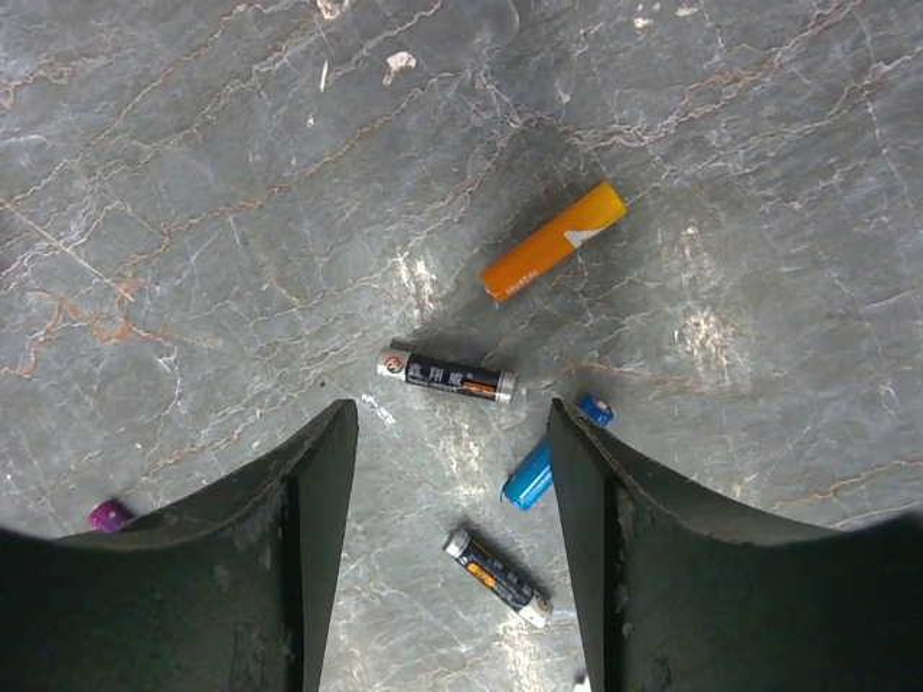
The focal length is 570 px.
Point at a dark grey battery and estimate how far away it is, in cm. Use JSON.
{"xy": [469, 381], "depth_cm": 17.0}
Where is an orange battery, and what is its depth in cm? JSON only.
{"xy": [600, 208], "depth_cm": 14.7}
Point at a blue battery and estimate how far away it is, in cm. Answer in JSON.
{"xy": [530, 482], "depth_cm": 17.4}
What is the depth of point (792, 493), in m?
0.167
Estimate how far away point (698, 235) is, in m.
0.153
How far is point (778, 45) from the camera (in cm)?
13.8
